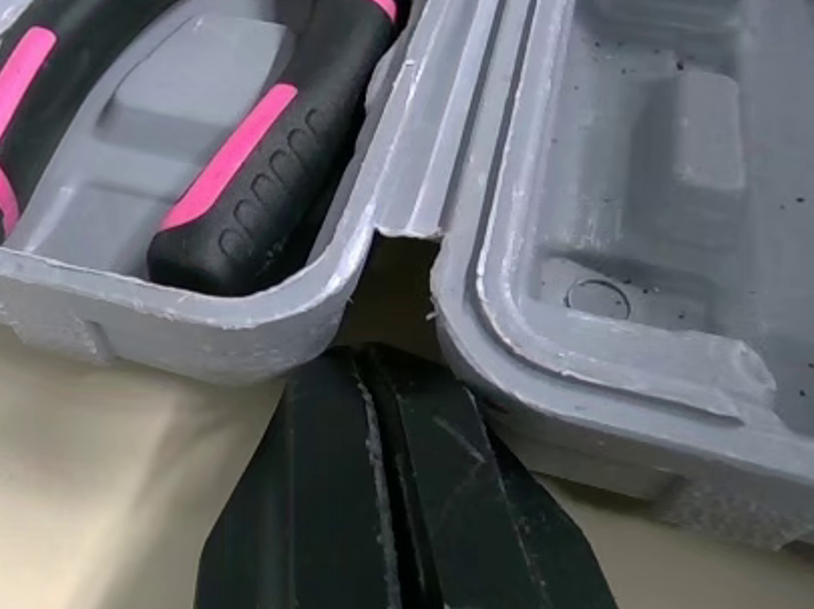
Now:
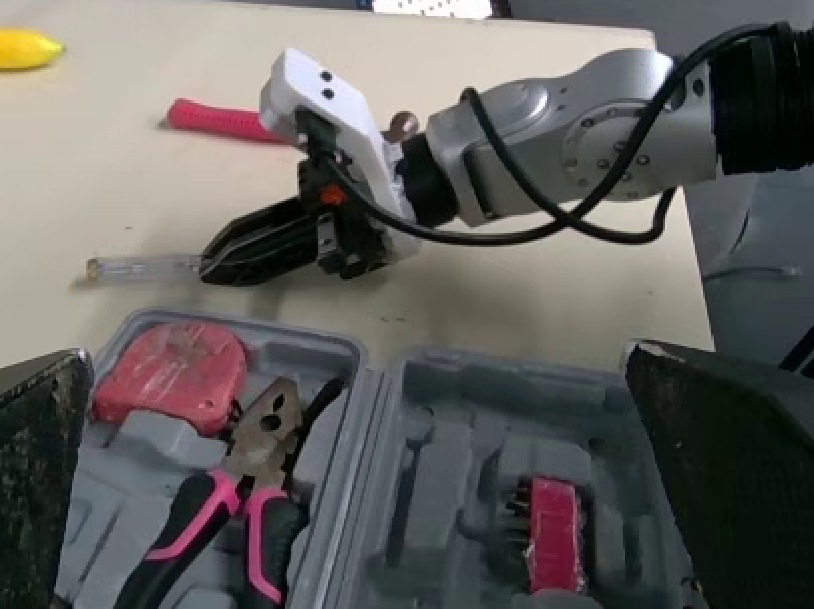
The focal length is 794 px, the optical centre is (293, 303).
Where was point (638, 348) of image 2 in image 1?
on the gripper
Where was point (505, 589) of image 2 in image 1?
out of view
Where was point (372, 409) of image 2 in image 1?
out of view
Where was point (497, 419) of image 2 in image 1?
out of view
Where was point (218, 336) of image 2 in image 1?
out of view
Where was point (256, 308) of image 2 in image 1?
out of view
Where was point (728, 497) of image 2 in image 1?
on the gripper
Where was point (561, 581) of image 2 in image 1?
out of view
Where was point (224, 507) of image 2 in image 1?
out of view
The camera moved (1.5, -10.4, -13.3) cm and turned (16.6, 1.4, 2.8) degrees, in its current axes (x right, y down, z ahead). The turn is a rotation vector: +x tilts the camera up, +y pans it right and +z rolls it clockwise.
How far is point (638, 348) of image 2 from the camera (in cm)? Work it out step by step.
In image 1: it moves with the camera, so can't triangulate
Estimated depth ≈ 10.5 cm
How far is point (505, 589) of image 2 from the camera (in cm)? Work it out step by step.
In image 1: out of view, so can't triangulate
Estimated depth ≈ 26.3 cm
